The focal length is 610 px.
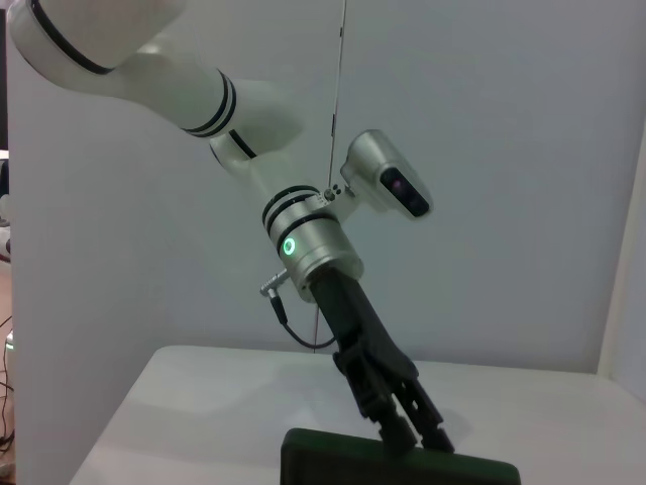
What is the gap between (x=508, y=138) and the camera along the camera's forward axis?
0.74m

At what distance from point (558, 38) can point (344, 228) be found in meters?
0.34

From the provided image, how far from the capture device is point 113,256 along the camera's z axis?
2.476ft

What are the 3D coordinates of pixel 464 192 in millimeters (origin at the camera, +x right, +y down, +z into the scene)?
(167, -64, 756)

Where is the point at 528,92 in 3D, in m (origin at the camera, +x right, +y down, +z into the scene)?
(0.237, -0.181, 0.735)

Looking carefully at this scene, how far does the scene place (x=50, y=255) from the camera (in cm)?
75.3

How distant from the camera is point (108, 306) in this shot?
30.24 inches

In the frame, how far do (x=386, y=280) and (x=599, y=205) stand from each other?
0.28m

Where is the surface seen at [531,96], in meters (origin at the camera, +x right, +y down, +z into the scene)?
(0.241, -0.177, 0.736)

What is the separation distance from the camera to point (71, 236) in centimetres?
74.9

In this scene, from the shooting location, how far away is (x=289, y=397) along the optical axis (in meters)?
0.66

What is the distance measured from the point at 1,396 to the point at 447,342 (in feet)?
5.74

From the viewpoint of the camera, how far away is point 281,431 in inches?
22.97

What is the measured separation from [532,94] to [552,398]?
14.12 inches

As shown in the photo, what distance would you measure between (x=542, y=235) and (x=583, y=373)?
7.73 inches

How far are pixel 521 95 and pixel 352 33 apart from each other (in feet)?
0.70

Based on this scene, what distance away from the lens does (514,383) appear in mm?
749

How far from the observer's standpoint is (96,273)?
0.76 m
